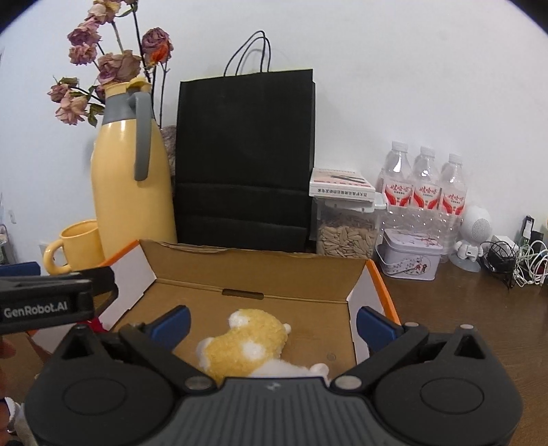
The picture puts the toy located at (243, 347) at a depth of 18.8 centimeters.
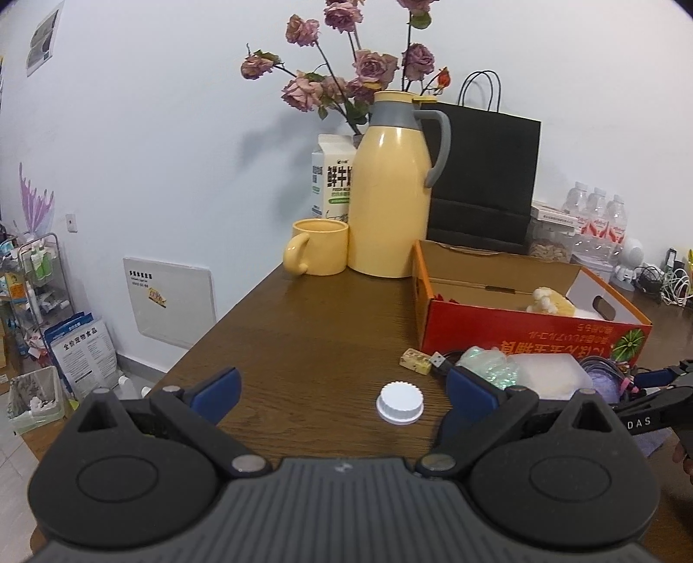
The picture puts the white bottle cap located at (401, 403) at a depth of 25.4 centimeters.
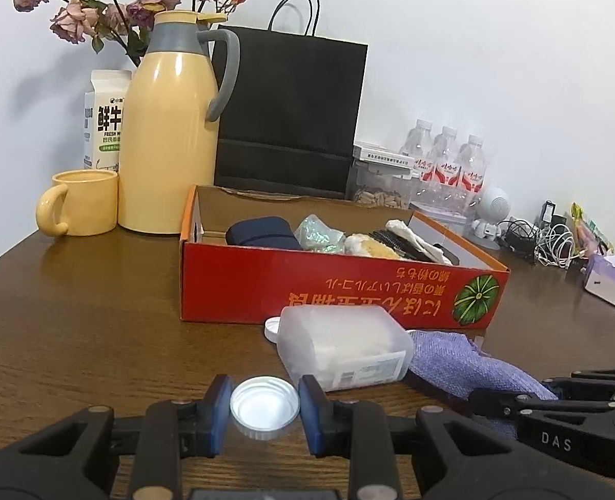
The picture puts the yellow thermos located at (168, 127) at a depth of 44.8 centimeters.
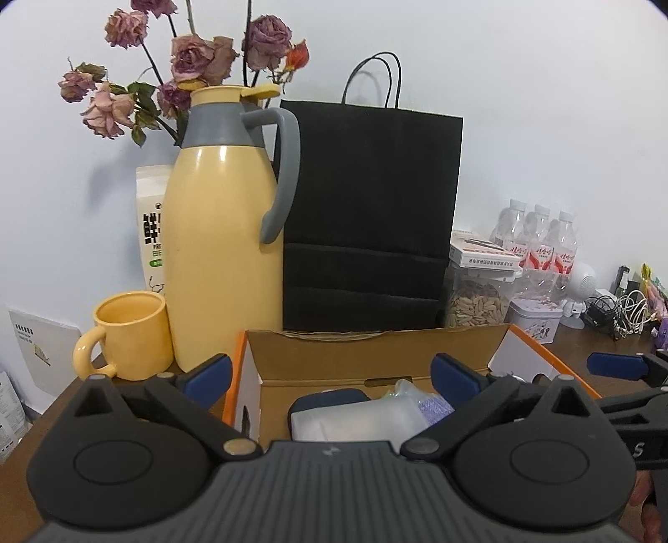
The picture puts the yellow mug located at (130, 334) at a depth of 27.9 centimeters.
